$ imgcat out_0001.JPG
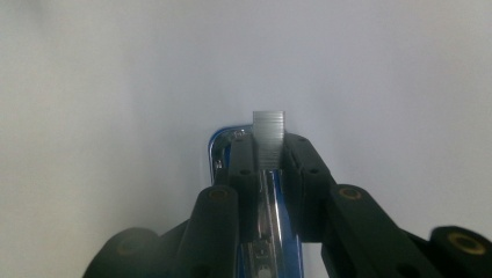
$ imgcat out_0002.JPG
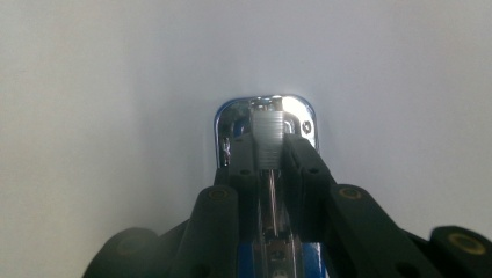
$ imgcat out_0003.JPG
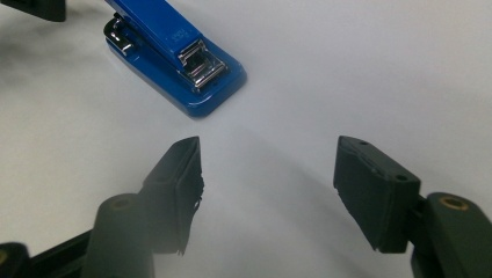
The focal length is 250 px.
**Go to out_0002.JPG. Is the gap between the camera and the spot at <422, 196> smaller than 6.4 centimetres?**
no

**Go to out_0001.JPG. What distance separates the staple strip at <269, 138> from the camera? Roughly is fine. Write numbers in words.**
ten centimetres

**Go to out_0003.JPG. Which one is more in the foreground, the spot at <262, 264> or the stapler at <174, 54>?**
the spot at <262, 264>

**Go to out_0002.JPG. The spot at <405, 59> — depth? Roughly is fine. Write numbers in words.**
fifteen centimetres

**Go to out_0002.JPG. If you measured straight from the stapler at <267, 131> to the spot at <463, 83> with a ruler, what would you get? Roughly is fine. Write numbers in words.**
thirteen centimetres

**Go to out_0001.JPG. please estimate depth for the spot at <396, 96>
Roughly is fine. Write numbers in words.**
eighteen centimetres

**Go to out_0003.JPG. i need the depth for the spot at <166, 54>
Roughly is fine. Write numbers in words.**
fifteen centimetres

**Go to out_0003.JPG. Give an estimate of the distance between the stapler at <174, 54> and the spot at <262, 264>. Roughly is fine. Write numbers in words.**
twelve centimetres

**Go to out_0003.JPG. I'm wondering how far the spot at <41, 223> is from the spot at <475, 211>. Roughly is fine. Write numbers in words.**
twenty centimetres

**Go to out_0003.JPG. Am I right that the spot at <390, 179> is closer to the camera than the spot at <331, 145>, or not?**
yes

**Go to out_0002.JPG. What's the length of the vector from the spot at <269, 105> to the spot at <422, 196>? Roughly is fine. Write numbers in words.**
eleven centimetres

